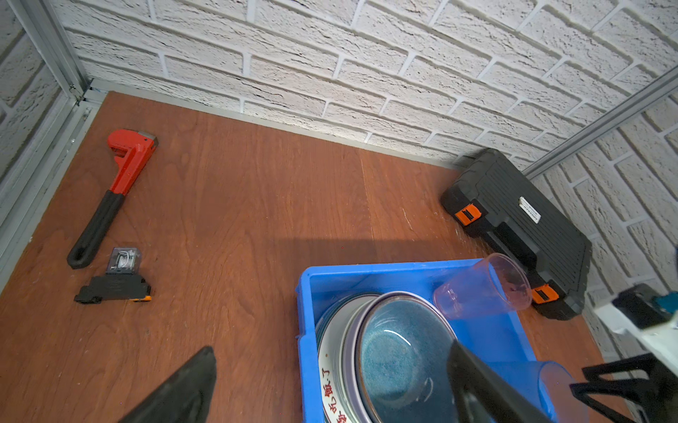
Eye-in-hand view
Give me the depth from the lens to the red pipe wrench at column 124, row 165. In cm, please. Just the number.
37.7
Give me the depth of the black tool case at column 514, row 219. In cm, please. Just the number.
56.8
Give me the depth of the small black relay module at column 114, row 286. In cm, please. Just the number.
30.2
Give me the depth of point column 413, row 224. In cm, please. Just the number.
55.9
